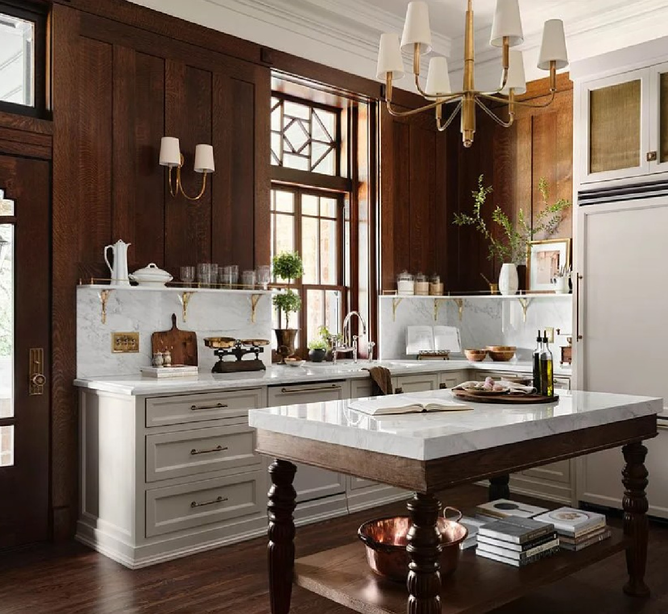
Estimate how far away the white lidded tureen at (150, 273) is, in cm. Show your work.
Edge pixels: (128, 276), (173, 276)
Physical size ~ 26.7 cm
Apparent size = 173 - 128 = 45 px
Focal length ~ 750 px
Depth = focal length * physical size / apparent size = 750 * 26.7 / 45 = 445.0 cm
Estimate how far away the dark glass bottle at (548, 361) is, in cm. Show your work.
Edge pixels: (546, 334), (548, 396)
Physical size ~ 26.2 cm
Apparent size = sqrt((548 - 546)**2 + (396 - 334)**2) = 62 px
Depth = focal length * physical size / apparent size = 750 * 26.2 / 62 = 316.9 cm
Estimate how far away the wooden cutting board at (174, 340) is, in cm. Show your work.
Edge pixels: (174, 313), (174, 365)
Physical size ~ 33.6 cm
Apparent size = 365 - 313 = 52 px
Depth = focal length * physical size / apparent size = 750 * 33.6 / 52 = 484.6 cm
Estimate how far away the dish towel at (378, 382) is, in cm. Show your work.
Edge pixels: (378, 366), (382, 395)
Physical size ~ 19.8 cm
Apparent size = sqrt((382 - 378)**2 + (395 - 366)**2) = 29 px
Depth = focal length * physical size / apparent size = 750 * 19.8 / 29 = 512.1 cm
